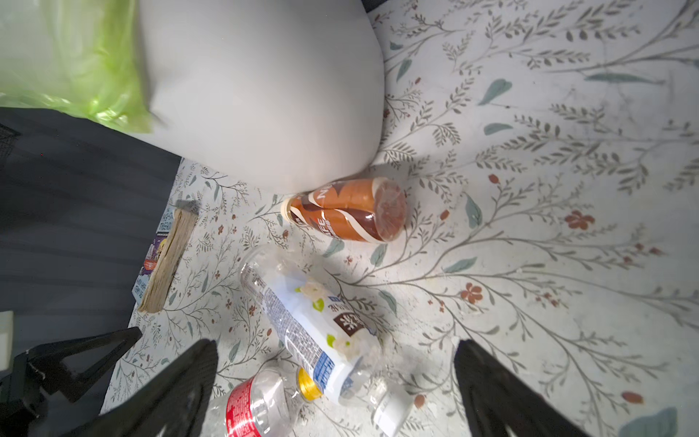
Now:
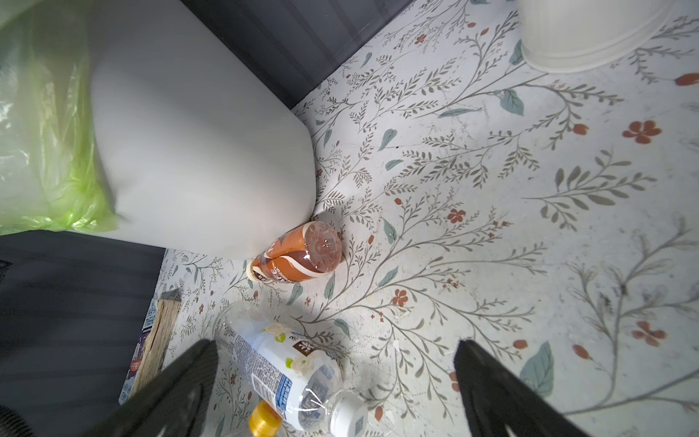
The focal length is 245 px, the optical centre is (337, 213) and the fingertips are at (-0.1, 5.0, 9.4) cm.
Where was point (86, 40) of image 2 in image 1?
out of view
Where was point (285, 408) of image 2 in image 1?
[324, 387]
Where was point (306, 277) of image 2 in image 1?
[360, 239]
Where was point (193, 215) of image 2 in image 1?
[242, 136]
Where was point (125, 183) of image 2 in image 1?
[167, 73]
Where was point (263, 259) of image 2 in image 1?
[307, 203]
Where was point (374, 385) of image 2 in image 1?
[419, 373]
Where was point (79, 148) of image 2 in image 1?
[113, 2]
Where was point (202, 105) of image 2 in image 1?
out of view
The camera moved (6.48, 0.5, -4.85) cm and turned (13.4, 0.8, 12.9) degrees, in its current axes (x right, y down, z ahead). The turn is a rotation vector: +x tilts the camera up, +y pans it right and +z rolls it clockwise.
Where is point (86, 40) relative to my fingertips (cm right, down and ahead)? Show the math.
Same point in image 1: out of view, so can't triangulate
Estimated depth ≈ 15.9 cm
Right of the camera ≈ -16.3 cm
Down from the camera ≈ -10.6 cm
Offset = (right, down, depth) - fingertips = (-16.3, -10.6, 15.9) - (-0.1, 5.0, 9.4) = (-16.2, -15.6, 6.5) cm
Would the fingertips close on that exact spot? no
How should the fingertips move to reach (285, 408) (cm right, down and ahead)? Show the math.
Same point in image 1: (324, 387)
Lens distortion: small
Without the rotation = (324, 387) rotated by (-13.4, -0.8, -12.9) degrees = (373, 491)
Parallax in x = 373 - 285 = 88 px
Pixels from centre = 373 - 337 = 36 px
Depth = (focal length * move right - pixels from centre * move ahead) / parallax = (245 * 6.48 - 36 * (-4.85)) / 88 = (1587.6 - (-174.6)) / 88 = 1762.2 / 88 = 20.0 cm
Right of the camera ≈ -4.2 cm
Down from the camera ≈ 14.9 cm
Offset = (right, down, depth) - fingertips = (-4.2, 14.9, 20.0) - (-0.1, 5.0, 9.4) = (-4.1, 9.9, 10.6) cm
Would the fingertips close on that exact spot? no
